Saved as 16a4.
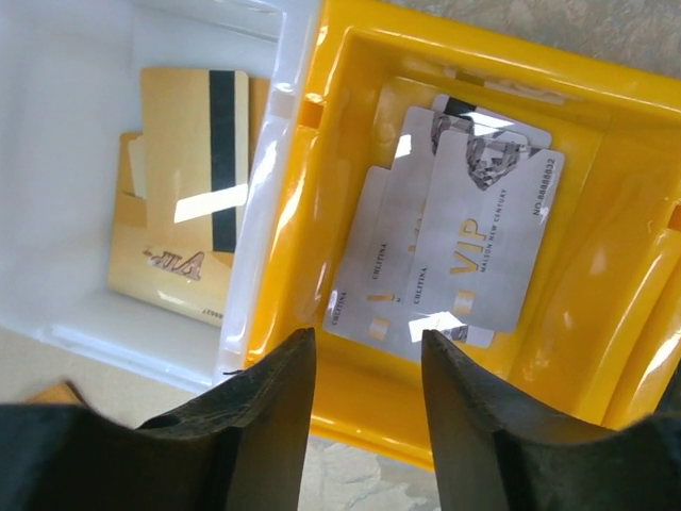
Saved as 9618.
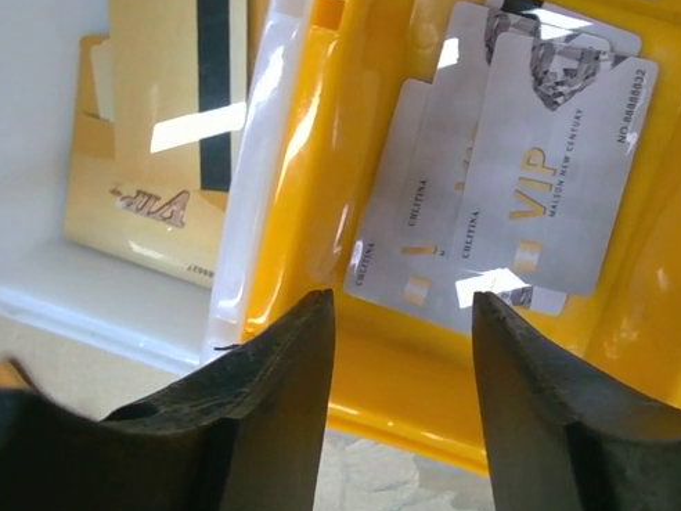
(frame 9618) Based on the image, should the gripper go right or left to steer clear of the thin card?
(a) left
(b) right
a

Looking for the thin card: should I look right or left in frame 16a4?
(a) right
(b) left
a

